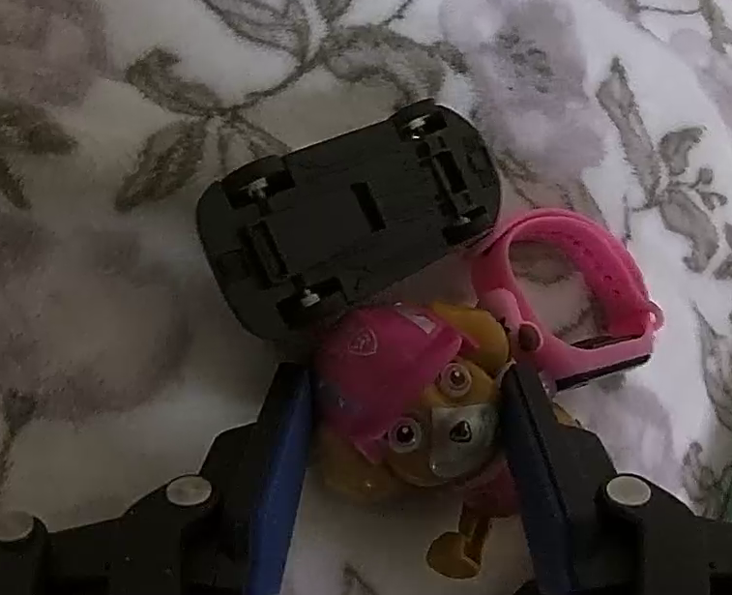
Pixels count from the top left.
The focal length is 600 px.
Camera-to-surface at (259, 400) range? A rough figure will do. Don't use digits. -> One hundred thirty-three millimetres
In three-dimensional space, how far apart are the surface at (620, 133) and the surface at (374, 68)? A rough figure will do. Don't use digits. -> Ninety-five millimetres
Measure the straight-line distance from the surface at (124, 402) to the surface at (259, 400). A rough figure will do. Don't use digits. -> Thirty-one millimetres
what depth is the surface at (620, 133) at
A rough figure will do. Don't use digits. -> One hundred ninety-two millimetres
Compute the norm of the vector from the surface at (541, 43) to the surface at (225, 370). A rough figure will do. Don't use digits. -> One hundred forty-six millimetres
The surface at (38, 264) closer than the surface at (541, 43)? -> Yes
Can you tell how far the surface at (374, 68) is from the camera? A rough figure will do. Don't use digits. -> One hundred fifty-seven millimetres
The surface at (124, 402) is less than 50 millimetres from camera, true? -> No
